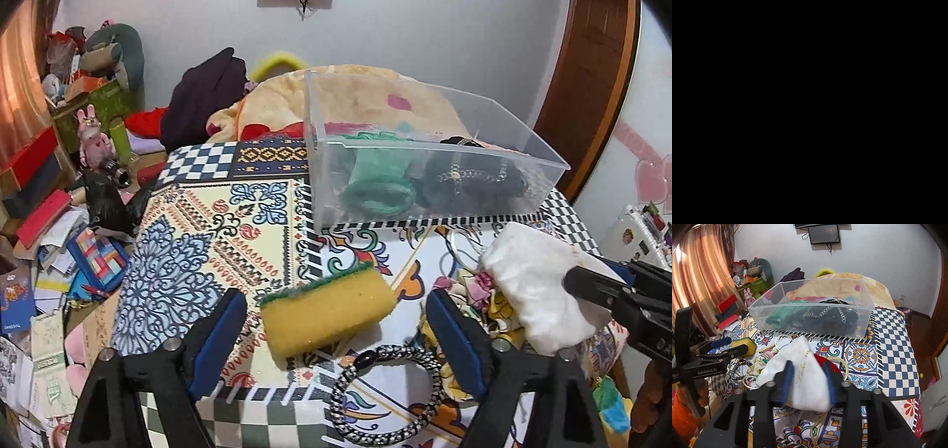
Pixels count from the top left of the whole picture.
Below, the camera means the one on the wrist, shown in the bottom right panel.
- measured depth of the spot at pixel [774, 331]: 26 centimetres
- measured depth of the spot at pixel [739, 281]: 140 centimetres
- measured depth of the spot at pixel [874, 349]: 17 centimetres
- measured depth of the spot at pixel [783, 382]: 8 centimetres
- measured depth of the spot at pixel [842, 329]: 19 centimetres
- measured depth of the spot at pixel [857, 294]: 26 centimetres
